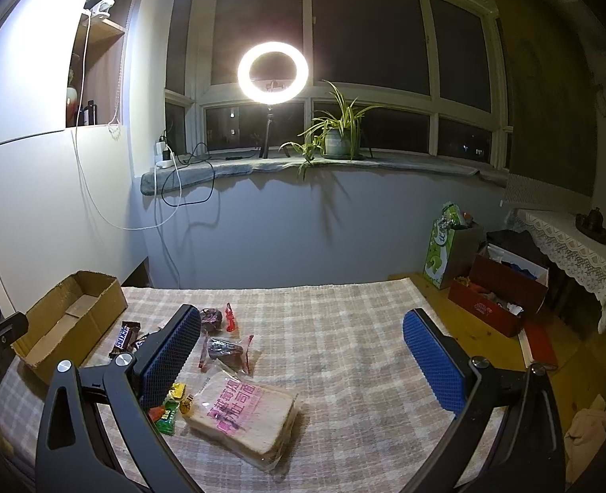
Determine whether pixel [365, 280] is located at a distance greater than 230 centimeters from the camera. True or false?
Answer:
false
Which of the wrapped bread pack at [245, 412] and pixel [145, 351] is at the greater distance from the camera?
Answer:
the wrapped bread pack at [245, 412]
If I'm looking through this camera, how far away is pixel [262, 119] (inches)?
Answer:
roughly 54.5 inches
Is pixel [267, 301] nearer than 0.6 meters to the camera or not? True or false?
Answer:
true
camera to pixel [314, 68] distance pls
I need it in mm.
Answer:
roughly 1228 millimeters
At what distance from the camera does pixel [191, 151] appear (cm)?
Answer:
roughly 133.6 centimeters
